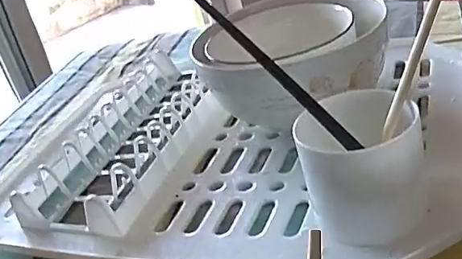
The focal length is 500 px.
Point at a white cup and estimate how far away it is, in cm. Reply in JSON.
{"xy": [369, 195], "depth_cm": 24.7}
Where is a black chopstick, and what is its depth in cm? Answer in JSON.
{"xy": [261, 58], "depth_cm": 27.3}
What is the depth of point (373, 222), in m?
0.257
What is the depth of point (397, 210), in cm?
25.5
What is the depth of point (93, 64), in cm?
64.1
